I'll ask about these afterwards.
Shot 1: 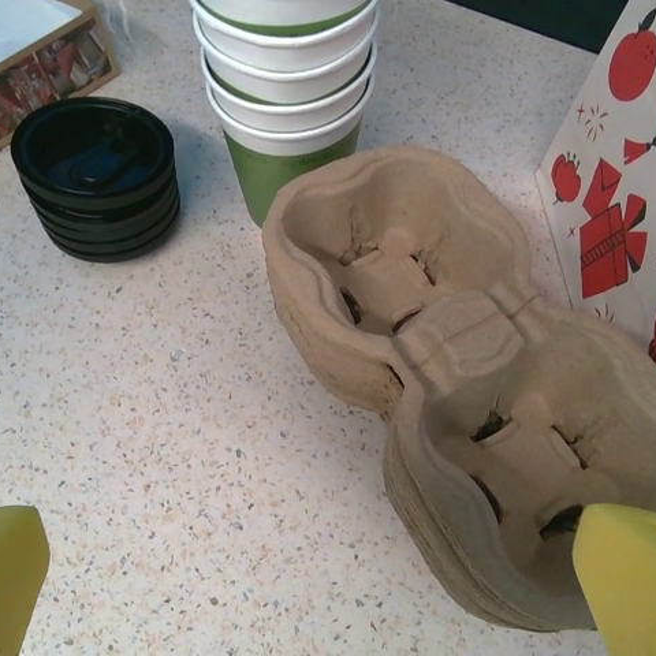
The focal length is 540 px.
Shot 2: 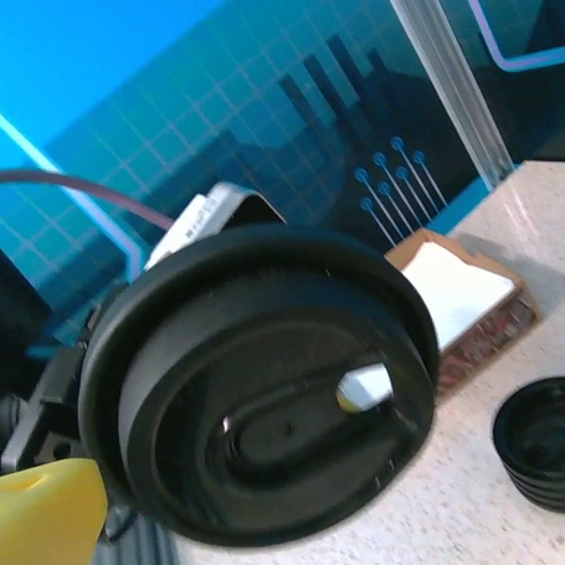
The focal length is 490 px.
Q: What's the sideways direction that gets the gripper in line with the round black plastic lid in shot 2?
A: right
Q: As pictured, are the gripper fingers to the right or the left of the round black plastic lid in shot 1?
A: right
